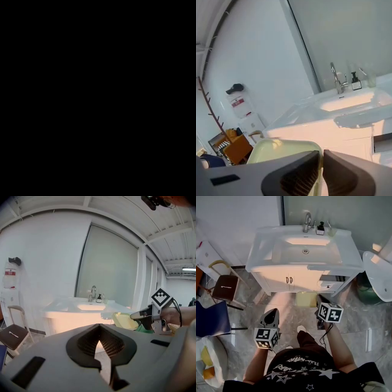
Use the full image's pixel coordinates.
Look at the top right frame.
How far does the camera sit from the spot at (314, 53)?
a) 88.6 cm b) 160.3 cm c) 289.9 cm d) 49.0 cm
a)
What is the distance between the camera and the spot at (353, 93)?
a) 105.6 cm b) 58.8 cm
b)
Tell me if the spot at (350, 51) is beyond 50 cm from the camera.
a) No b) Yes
b)
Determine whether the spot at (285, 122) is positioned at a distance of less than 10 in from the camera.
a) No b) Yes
a)
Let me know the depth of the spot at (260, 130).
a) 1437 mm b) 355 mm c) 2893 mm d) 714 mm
a)
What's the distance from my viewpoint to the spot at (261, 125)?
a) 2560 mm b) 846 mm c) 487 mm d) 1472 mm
d)
